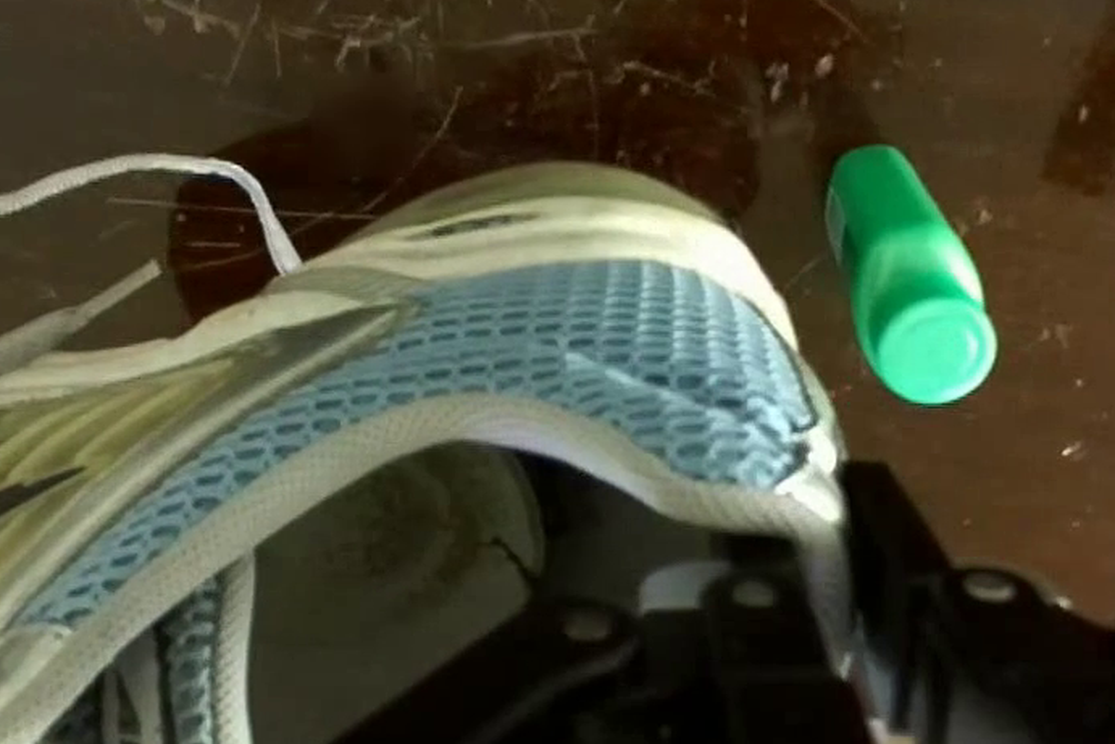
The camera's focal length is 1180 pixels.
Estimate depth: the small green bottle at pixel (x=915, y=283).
0.238 m.
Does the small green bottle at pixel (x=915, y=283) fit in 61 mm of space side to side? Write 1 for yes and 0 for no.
1
